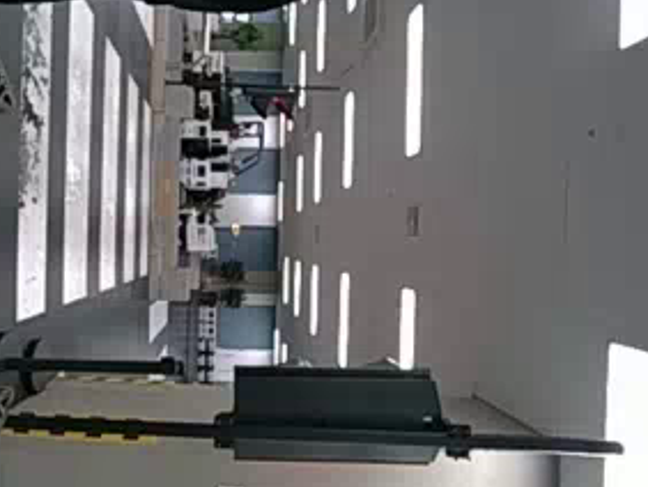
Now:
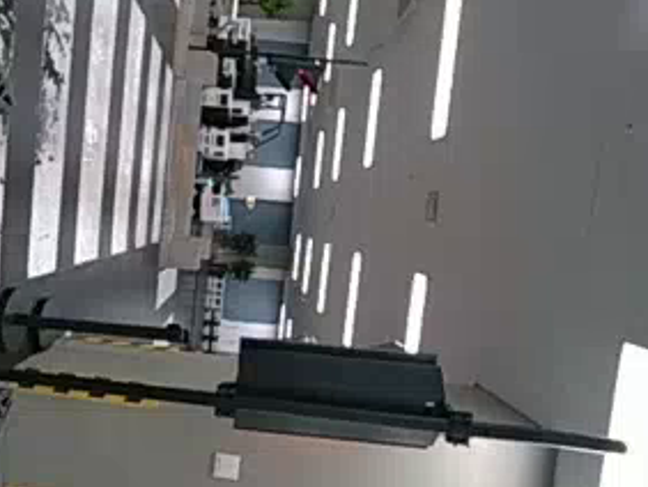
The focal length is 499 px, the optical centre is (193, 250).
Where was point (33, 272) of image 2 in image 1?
[22, 314]
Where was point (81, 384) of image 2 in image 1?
[77, 425]
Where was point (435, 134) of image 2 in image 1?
[410, 150]
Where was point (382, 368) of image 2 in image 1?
[377, 386]
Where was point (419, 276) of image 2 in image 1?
[407, 292]
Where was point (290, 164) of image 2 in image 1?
[272, 189]
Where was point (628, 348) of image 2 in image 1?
[615, 348]
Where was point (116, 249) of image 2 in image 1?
[104, 285]
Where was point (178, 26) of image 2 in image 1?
[153, 63]
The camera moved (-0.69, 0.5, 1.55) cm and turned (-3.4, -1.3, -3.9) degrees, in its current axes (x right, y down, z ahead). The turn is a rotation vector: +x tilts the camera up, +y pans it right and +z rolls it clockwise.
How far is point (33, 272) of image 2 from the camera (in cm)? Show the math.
In image 1: (22, 314)
Lens distortion: small
Without the rotation = (22, 314) rotated by (3.4, 1.3, 3.9) degrees = (32, 273)
Disparity in x = 32 - 33 = -1 px, too small to triangulate
Depth by eye: about 277.4 cm
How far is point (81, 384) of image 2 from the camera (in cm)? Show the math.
In image 1: (77, 425)
Lens distortion: small
Without the rotation = (77, 425) rotated by (3.4, 1.3, 3.9) degrees = (81, 384)
Disparity in x = 81 - 81 = 0 px, too small to triangulate
Depth by eye: about 173.6 cm
